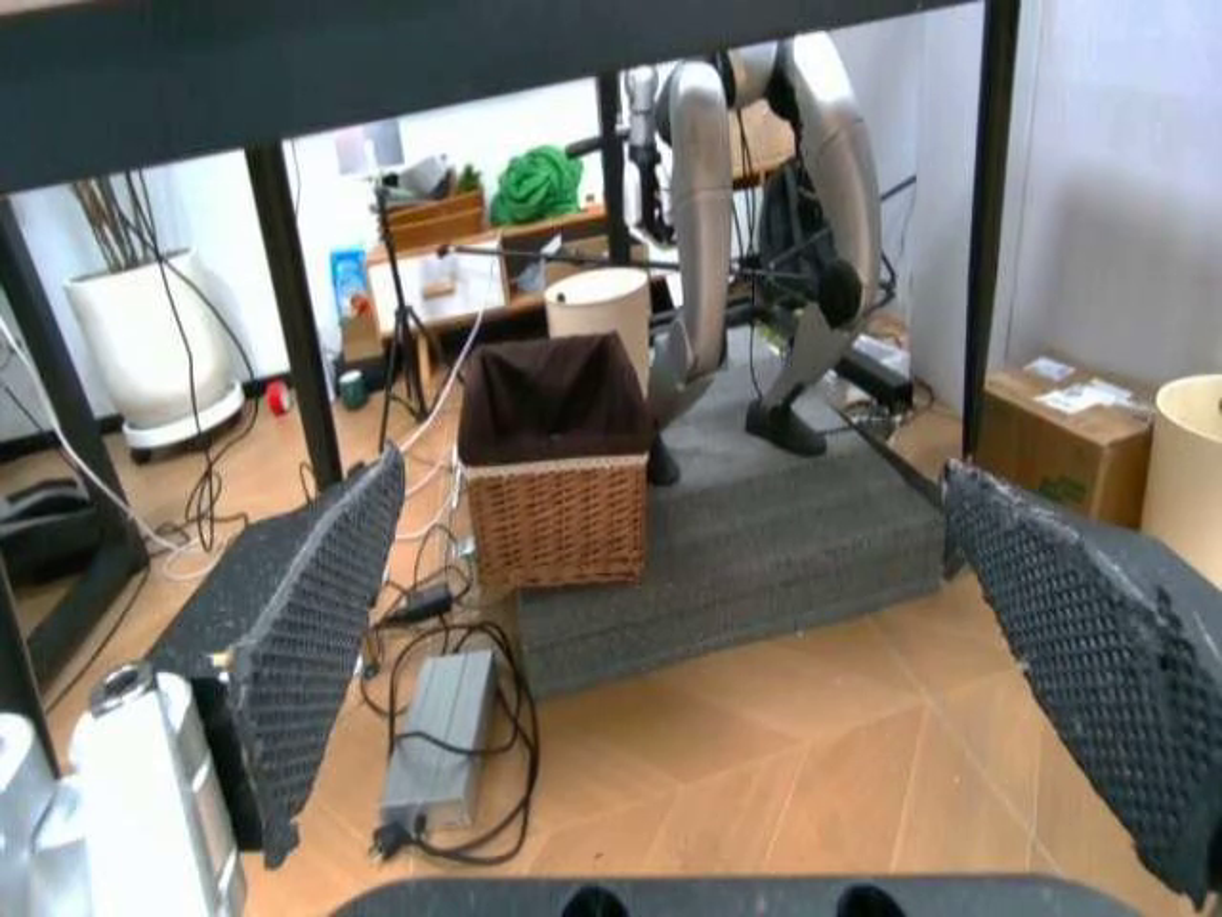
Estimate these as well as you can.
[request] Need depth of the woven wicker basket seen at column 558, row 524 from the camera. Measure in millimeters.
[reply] 1042 mm
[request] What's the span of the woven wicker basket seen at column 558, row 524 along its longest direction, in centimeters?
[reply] 29.1 cm
